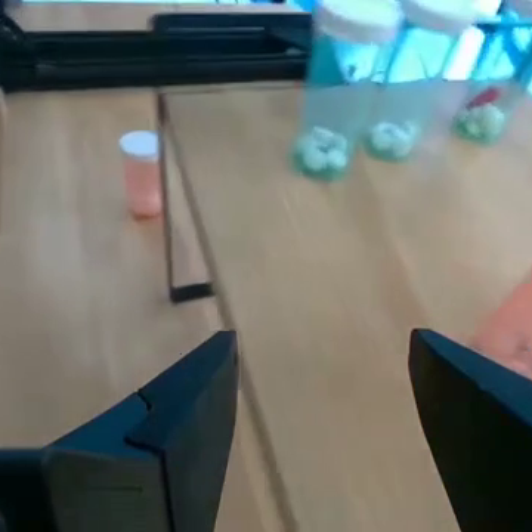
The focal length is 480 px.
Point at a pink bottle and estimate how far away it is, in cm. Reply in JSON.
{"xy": [139, 141], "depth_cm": 31.7}
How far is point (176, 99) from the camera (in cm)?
20.8
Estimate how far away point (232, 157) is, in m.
0.19
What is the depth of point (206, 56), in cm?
50.3
